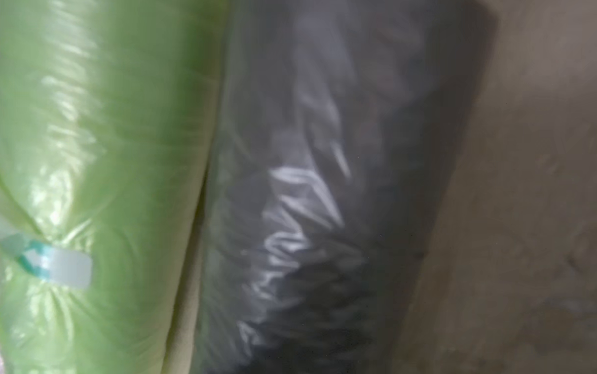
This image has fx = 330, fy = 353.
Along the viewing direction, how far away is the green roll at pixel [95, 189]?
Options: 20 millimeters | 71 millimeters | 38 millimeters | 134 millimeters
71 millimeters
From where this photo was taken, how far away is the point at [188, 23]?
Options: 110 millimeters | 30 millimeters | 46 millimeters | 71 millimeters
71 millimeters
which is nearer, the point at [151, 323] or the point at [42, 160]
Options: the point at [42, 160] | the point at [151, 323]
the point at [42, 160]
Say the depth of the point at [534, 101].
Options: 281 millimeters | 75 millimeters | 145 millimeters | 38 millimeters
75 millimeters
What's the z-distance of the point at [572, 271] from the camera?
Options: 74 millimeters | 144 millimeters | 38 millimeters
74 millimeters
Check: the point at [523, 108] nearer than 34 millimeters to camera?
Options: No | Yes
No
